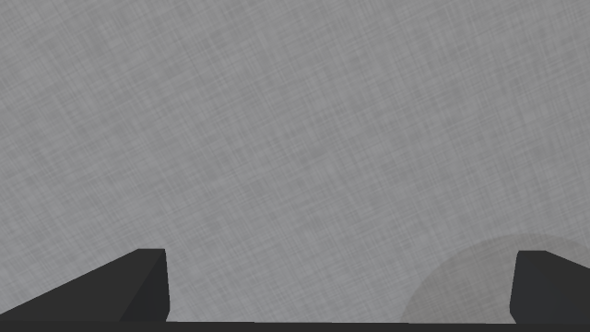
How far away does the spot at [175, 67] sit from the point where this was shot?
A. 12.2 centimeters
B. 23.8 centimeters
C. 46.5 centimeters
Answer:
B. 23.8 centimeters
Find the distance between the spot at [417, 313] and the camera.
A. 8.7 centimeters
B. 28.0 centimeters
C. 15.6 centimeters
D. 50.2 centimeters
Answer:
B. 28.0 centimeters
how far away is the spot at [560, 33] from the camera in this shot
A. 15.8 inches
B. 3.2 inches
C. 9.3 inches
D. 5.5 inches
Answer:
C. 9.3 inches
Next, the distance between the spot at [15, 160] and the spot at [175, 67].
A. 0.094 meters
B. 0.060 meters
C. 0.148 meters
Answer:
A. 0.094 meters
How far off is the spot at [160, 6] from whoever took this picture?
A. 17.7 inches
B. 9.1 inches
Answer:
B. 9.1 inches
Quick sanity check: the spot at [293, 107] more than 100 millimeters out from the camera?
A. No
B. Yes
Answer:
B. Yes
